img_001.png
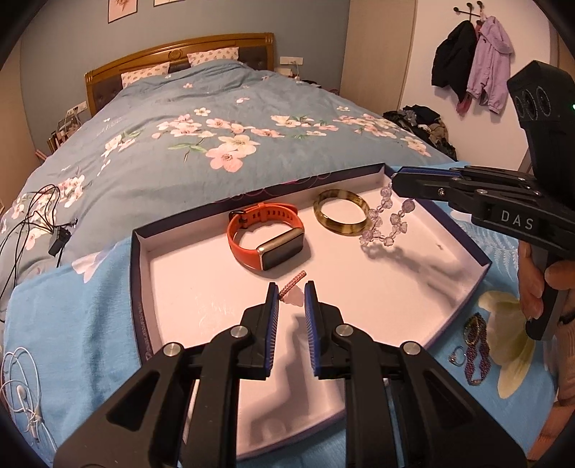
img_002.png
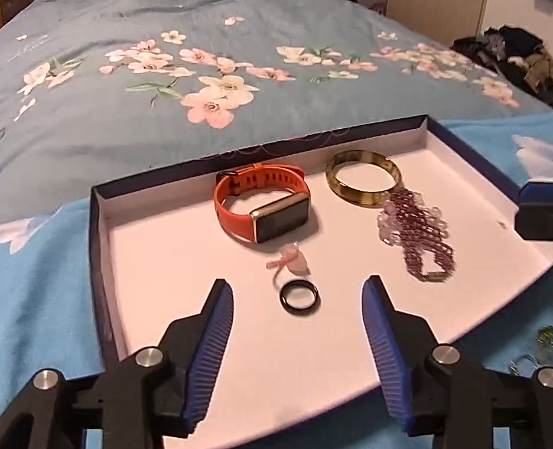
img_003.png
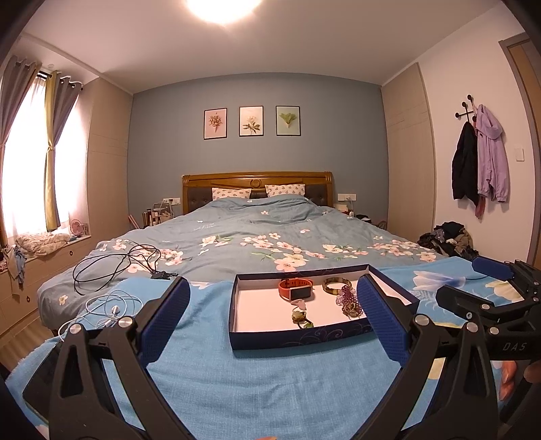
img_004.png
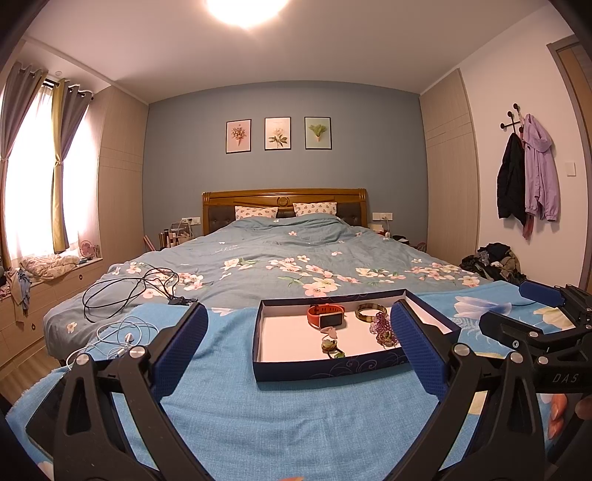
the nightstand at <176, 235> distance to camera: 231.0 cm
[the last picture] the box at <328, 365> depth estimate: 23.6 cm
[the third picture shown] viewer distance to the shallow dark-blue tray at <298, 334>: 23.5 cm
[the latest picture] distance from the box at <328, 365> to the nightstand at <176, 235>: 251.9 cm
